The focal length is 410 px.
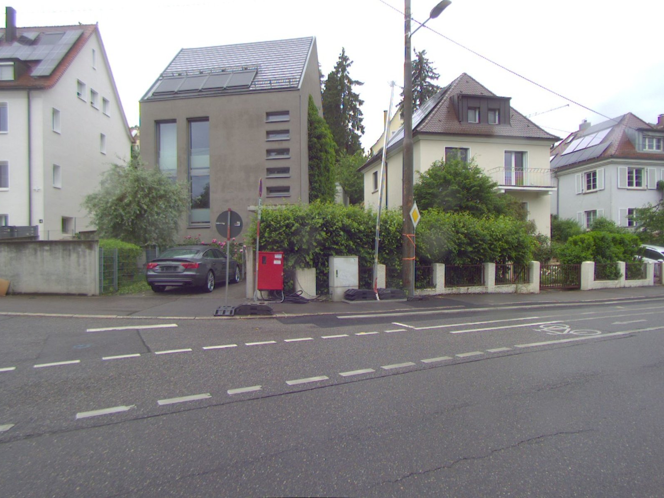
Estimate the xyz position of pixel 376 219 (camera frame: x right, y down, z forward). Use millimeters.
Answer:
(1246, -808, 11727)

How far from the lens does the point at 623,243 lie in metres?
20.0

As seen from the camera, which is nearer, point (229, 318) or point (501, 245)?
point (229, 318)

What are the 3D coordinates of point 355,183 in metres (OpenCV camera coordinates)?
(2.24, -6.17, 40.36)

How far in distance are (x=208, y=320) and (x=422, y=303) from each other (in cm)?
559

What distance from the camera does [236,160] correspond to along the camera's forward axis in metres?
18.6

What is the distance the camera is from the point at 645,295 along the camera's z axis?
15.2m

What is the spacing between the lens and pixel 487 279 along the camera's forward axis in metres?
15.0

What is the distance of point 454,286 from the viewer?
1409 centimetres

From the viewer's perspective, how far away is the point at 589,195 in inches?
1336

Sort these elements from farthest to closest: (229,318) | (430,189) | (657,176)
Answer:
(657,176), (430,189), (229,318)

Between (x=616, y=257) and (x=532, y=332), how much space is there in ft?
47.9

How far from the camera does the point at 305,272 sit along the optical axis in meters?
11.2

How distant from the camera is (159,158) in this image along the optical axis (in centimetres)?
1919

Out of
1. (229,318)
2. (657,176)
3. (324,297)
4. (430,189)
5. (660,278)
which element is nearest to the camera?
(229,318)

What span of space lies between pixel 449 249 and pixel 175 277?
29.1 ft

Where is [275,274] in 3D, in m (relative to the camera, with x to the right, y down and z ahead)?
(-1.49, 0.65, 10.63)

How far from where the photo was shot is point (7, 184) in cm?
2096

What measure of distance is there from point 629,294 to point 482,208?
6.05 m

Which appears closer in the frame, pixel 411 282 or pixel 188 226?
pixel 411 282

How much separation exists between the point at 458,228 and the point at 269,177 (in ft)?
28.5

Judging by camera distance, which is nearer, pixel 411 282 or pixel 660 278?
pixel 411 282

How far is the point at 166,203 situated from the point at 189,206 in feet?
14.6
